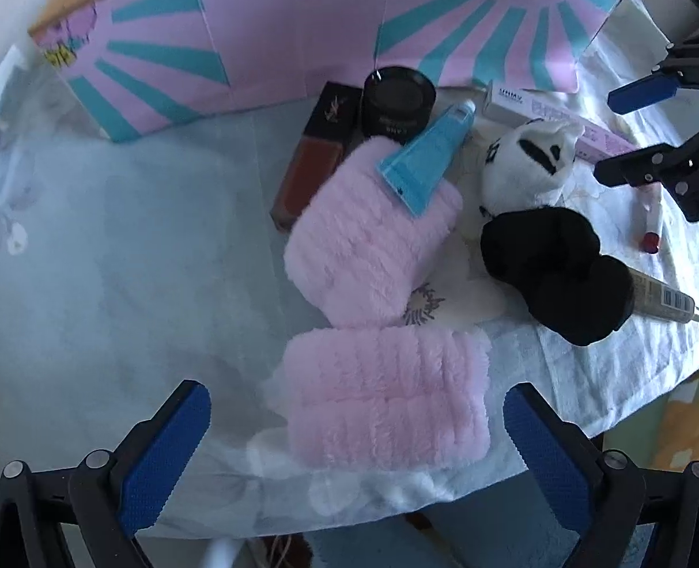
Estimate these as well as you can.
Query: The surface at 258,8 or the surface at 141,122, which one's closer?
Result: the surface at 258,8
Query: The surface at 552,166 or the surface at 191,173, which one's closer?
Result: the surface at 552,166
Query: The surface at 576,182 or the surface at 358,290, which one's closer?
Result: the surface at 358,290
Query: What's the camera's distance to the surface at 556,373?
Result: 6.2 inches
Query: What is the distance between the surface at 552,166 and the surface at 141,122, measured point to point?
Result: 8.7 inches
